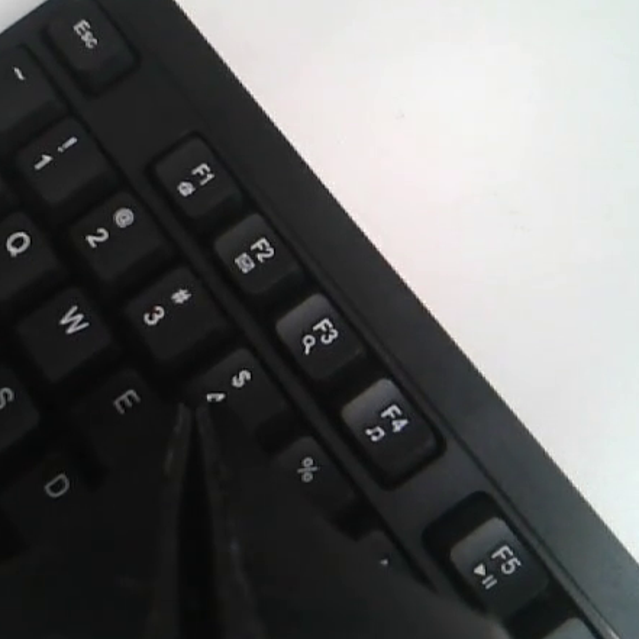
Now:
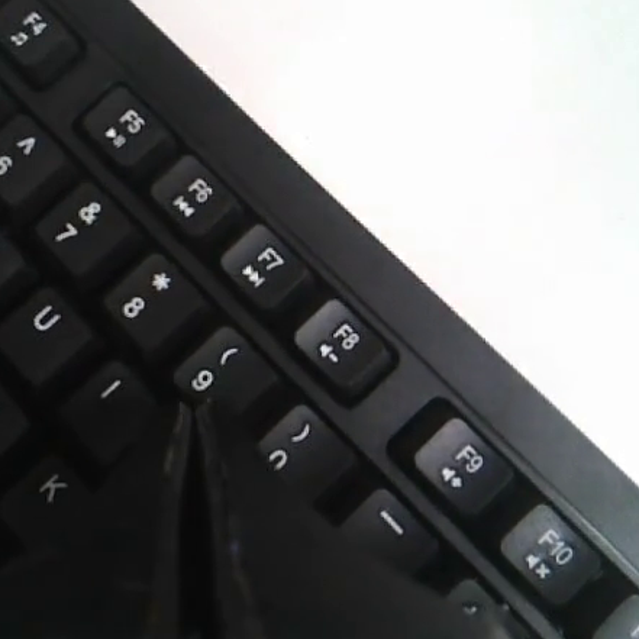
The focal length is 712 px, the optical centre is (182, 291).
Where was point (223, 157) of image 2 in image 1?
[607, 614]
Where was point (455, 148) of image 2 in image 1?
out of view
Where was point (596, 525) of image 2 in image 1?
out of view
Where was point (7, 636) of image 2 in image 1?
on the gripper
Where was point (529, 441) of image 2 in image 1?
out of view
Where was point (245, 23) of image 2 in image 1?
[584, 382]
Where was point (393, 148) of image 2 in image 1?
out of view
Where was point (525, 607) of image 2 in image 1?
out of view
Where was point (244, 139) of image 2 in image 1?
[630, 593]
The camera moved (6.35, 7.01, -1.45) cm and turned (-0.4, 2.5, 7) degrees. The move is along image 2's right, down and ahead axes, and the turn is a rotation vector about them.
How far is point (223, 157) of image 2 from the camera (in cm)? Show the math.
Match in image 1: (607, 614)
Lens distortion: small
Corrected for the turn = (607, 614) rotated by (0.4, -2.5, -7) degrees = (599, 549)
Shift in y = 549 − 157 = 392 px
Pixels from centre = 549 − 291 = 258 px
Depth = (focal length × move down − pixels from centre × move ahead) / shift = (712 × 7.01 − 258 × (-1.45)) / 392 = (4991.12 − (-374.1)) / 392 = 5365.22 / 392 = 13.7 cm
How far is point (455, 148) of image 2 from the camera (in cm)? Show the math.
Match in image 1: out of view, so can't triangulate
Depth ≈ 16.0 cm
